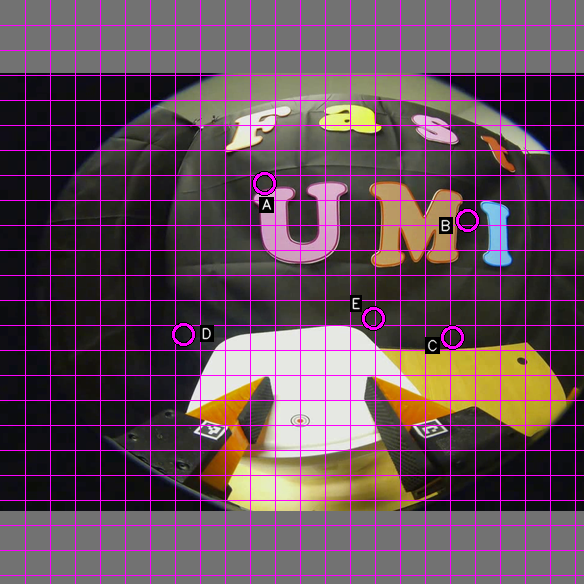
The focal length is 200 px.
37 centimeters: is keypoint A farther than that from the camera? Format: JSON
{"answer": true}
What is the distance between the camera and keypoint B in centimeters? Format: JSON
{"answer_cm": 38.7}
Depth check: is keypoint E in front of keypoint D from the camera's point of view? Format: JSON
{"answer": true}
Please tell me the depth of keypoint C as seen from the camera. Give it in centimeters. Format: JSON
{"answer_cm": 52.7}
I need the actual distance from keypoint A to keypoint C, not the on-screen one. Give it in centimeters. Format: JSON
{"answer_cm": 95.9}
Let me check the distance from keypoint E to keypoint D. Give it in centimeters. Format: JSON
{"answer_cm": 82.3}
